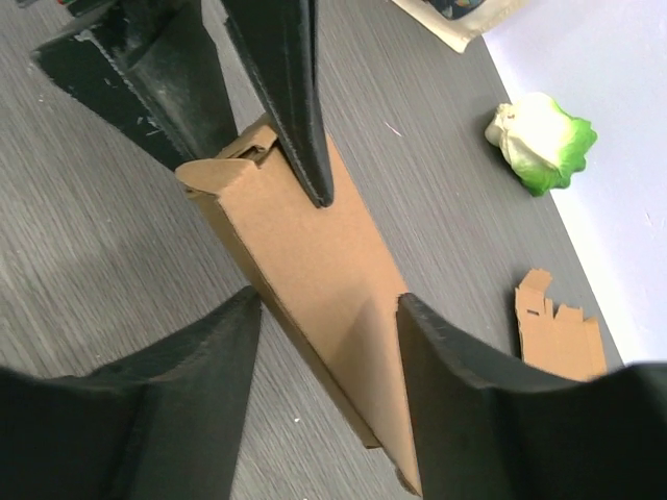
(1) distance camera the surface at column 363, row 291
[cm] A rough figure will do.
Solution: 16 cm or so.
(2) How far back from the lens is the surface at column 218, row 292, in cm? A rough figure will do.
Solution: Depth: 26 cm.
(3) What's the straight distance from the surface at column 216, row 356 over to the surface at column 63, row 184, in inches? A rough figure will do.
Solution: My estimate is 7 in.
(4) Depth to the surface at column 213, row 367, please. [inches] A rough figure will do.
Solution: Estimated at 4 in.
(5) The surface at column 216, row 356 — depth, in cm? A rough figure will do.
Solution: Depth: 9 cm.
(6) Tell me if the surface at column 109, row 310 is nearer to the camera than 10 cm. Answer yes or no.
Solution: no
